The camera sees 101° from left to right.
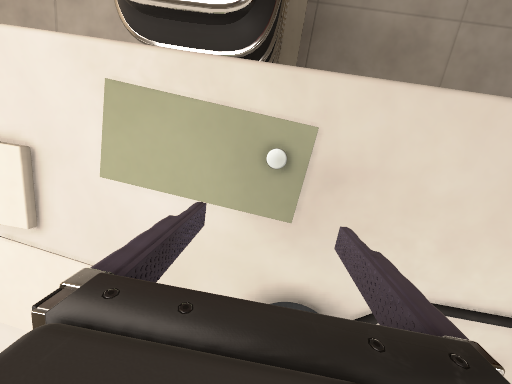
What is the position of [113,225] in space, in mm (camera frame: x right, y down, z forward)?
(-261, 61, 387)

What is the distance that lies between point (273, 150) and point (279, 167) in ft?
0.09

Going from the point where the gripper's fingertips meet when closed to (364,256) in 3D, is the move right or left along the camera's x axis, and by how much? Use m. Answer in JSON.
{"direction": "right", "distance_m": 0.061}

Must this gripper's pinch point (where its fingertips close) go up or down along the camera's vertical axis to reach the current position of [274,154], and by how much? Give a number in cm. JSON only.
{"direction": "up", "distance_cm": 9.0}

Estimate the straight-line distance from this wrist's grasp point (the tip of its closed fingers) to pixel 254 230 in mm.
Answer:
167

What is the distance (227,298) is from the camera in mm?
72

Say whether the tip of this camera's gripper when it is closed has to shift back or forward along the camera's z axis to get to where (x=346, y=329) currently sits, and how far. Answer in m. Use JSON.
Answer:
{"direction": "back", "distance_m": 0.138}

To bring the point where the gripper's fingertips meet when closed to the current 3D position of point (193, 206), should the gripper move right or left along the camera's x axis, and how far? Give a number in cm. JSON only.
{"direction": "left", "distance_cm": 7.0}

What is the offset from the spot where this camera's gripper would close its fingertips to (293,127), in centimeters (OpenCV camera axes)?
(4.3, -13.1, 11.8)

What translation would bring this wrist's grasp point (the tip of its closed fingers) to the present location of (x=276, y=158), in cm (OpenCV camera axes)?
(1.7, -8.4, 11.7)

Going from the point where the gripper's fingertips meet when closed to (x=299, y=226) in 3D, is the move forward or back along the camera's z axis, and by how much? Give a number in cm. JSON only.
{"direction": "forward", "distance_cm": 15.5}

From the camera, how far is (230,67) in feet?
1.03

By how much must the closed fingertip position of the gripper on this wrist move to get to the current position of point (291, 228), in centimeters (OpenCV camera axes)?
(4.7, 3.0, 15.7)

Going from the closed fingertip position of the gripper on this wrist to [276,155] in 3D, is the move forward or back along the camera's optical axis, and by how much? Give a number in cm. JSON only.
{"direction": "forward", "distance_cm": 11.6}

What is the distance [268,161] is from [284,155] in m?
0.03

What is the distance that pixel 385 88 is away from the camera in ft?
1.00

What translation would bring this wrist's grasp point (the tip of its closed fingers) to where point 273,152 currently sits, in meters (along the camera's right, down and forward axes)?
(0.013, -0.093, 0.116)

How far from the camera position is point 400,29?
0.91 metres

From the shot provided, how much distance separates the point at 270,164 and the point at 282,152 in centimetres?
2.5

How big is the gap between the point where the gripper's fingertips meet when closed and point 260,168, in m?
0.15
